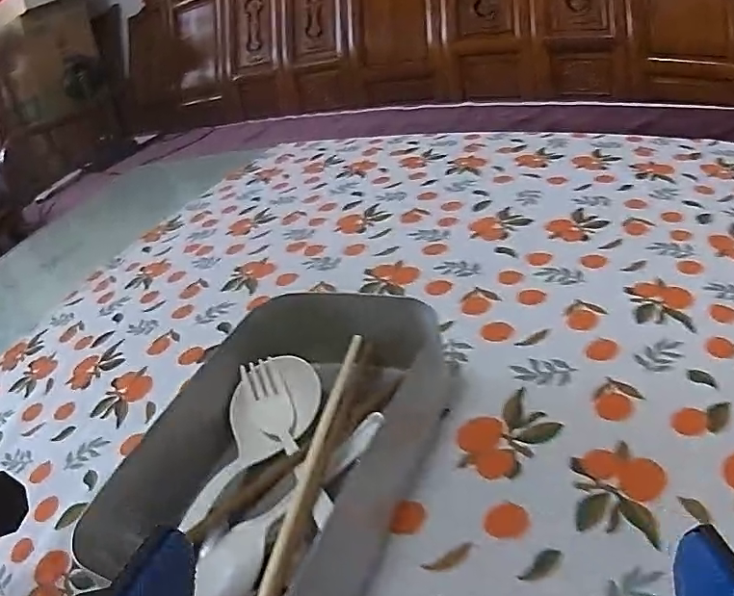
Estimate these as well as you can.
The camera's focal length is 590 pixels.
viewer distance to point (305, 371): 34.3 centimeters.
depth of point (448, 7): 133.6 centimeters.
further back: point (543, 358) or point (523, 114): Point (523, 114).
